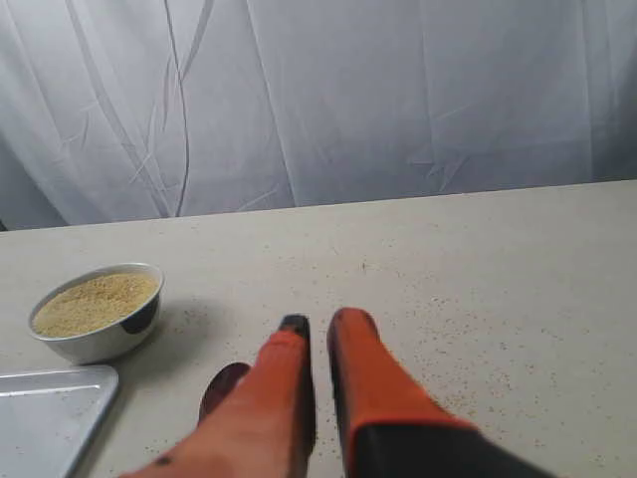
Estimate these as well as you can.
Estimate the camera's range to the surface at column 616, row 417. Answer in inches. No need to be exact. roughly 13 inches
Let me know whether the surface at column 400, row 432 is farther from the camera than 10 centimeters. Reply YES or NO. NO
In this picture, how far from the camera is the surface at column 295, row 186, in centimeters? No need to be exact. roughly 88 centimeters
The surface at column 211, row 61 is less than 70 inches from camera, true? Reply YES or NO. YES
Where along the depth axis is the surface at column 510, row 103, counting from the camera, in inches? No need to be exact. roughly 29 inches
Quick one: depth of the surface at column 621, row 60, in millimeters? roughly 675 millimeters
